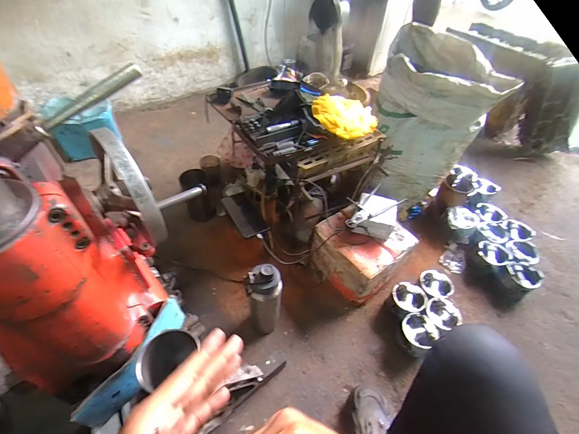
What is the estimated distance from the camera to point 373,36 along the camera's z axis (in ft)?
5.786

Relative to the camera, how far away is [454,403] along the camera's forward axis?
398mm

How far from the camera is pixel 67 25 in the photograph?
1157 mm

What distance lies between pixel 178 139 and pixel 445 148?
1124mm

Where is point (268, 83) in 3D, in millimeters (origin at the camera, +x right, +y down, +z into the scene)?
(-73, -469, 1013)

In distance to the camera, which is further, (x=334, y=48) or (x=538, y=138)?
(x=538, y=138)

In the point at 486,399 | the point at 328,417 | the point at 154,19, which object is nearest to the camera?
the point at 486,399

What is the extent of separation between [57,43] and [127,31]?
0.274m

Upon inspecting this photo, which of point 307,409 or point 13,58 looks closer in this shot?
point 307,409

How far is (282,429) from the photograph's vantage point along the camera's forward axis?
0.226m

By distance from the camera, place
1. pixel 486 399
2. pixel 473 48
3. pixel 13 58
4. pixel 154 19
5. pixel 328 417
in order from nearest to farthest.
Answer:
pixel 486 399 → pixel 328 417 → pixel 473 48 → pixel 13 58 → pixel 154 19

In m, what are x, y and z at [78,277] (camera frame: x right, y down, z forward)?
(-0.205, 0.059, 0.282)

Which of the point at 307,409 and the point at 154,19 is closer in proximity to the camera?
the point at 307,409

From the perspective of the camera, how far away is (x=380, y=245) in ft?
2.663

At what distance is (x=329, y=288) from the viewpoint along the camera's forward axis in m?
0.877

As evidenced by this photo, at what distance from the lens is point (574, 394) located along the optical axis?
73.4 centimetres

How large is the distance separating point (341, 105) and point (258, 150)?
0.958 ft

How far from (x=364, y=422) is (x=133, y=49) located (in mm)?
1656

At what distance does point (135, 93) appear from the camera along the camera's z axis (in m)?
1.466

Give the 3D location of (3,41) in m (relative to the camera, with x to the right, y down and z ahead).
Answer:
(-1.049, -0.643, 1.064)

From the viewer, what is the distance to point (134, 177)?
1.026 ft

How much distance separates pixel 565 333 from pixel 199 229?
1.188 metres

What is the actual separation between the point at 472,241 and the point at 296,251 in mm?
603
